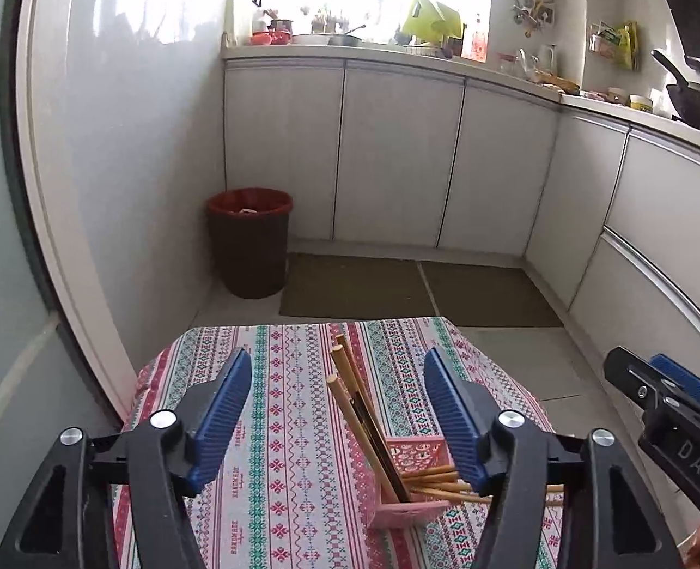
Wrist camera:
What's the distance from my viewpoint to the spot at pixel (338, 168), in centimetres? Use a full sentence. Seen from the camera, the spot at pixel (338, 168) lies at a depth of 109 cm.
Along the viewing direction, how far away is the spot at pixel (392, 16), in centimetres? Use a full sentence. The camera sees the spot at pixel (392, 16) at a depth of 125 cm.
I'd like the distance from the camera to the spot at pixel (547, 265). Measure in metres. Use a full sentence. Measured from the camera, the spot at pixel (547, 265) is 1.11 m away.
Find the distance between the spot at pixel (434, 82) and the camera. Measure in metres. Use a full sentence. From the lens, the spot at pixel (434, 82) is about 0.92 m away.
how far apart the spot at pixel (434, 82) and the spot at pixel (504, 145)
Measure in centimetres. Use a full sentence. The spot at pixel (504, 145) lies at a distance from the spot at pixel (434, 82) of about 34 cm.
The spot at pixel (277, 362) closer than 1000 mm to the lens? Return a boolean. true
